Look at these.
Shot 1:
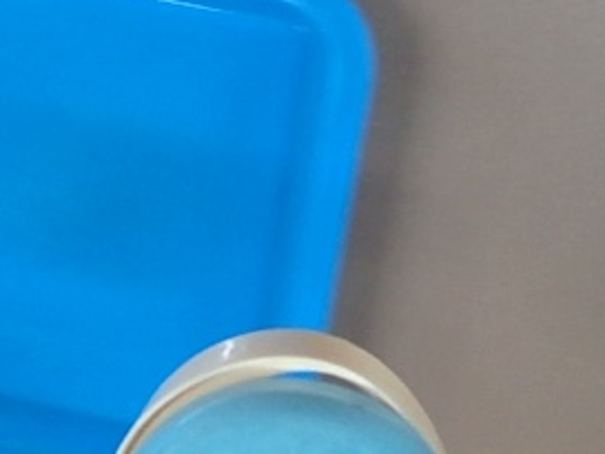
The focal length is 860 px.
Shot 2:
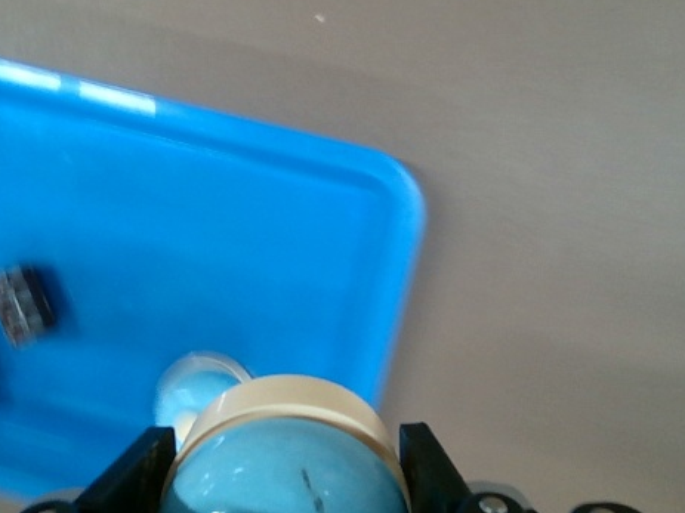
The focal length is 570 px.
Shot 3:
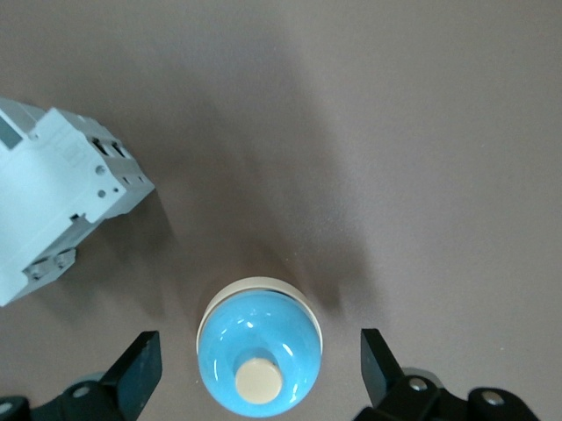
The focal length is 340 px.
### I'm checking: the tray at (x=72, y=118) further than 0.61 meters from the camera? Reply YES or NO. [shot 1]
NO

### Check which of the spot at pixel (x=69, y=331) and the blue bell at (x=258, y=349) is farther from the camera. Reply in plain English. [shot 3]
Given the spot at pixel (x=69, y=331) and the blue bell at (x=258, y=349), the farther one from the lens is the spot at pixel (x=69, y=331).

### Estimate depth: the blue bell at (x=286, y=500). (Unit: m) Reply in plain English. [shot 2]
The distance between the camera and the blue bell at (x=286, y=500) comes out to 0.115 meters.

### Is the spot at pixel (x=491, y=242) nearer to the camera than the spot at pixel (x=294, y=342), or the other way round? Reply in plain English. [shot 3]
The nearer to the camera, of the spot at pixel (x=294, y=342) and the spot at pixel (x=491, y=242), is the spot at pixel (x=294, y=342).

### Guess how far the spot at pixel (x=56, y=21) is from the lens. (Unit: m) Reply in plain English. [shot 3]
Seen from the camera, the spot at pixel (x=56, y=21) lies at a depth of 0.159 meters.

